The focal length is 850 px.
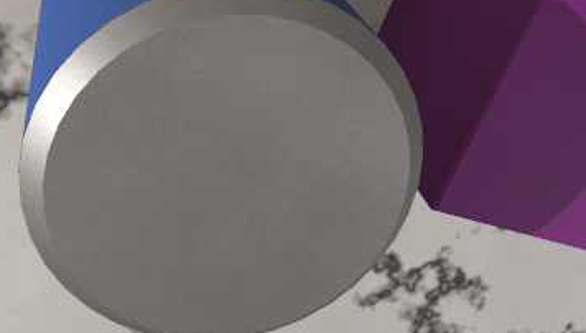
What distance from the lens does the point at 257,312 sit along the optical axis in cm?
16.8

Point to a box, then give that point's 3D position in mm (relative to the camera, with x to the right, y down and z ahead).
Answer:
(540,65), at (58, -24, 197)

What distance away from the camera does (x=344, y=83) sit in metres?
0.148

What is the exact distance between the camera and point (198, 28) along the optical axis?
138mm

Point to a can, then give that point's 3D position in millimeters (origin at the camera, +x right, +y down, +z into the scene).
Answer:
[208, 119], at (-14, -8, 146)

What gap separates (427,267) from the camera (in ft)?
1.036
